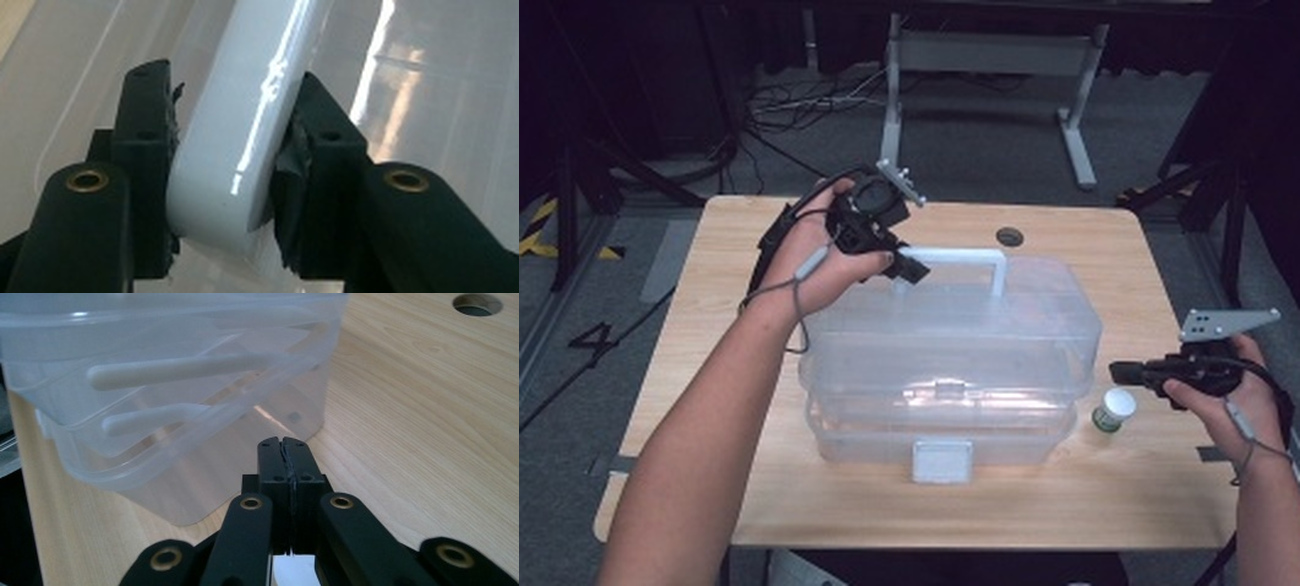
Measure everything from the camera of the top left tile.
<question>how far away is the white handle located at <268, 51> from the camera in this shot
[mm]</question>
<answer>94 mm</answer>
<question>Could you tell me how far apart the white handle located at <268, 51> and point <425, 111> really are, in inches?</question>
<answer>11.5 in</answer>
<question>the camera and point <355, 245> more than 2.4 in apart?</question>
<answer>yep</answer>
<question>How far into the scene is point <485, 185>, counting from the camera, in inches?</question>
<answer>14.2 in</answer>
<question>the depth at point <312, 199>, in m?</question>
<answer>0.087 m</answer>
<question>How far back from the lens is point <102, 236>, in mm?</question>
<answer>64 mm</answer>
